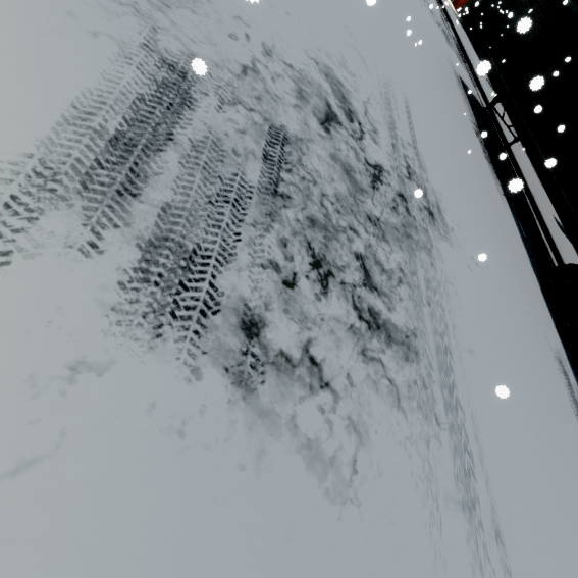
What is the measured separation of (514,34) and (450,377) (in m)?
17.2

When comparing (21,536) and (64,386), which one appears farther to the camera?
(64,386)

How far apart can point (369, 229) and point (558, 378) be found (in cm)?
551

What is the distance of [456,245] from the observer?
5593mm

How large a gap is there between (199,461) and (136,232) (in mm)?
1355

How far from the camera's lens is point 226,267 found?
91.0 inches

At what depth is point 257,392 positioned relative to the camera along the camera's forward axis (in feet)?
6.72

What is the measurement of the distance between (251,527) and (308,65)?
5.36 m

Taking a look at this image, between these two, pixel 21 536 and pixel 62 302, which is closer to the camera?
pixel 21 536

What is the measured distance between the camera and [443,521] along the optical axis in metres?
2.60

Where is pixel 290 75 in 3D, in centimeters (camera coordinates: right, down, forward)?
(2, -267, 421)

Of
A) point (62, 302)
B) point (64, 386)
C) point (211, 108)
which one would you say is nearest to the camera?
point (64, 386)

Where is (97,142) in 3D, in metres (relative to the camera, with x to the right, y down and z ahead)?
(-1.19, -0.91, 2.10)

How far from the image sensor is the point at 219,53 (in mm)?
3395

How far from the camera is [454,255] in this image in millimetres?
5318

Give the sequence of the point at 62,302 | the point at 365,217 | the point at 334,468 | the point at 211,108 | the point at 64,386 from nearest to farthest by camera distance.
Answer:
the point at 64,386, the point at 62,302, the point at 334,468, the point at 211,108, the point at 365,217

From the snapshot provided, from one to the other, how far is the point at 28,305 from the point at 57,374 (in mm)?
351

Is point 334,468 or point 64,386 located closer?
point 64,386

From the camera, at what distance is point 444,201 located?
6219mm

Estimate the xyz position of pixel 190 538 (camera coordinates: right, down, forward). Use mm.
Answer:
(-466, 1180, 1501)

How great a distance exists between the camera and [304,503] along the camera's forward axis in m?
1.92

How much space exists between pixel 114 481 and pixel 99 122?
6.89 feet

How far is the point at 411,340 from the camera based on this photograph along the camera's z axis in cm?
342
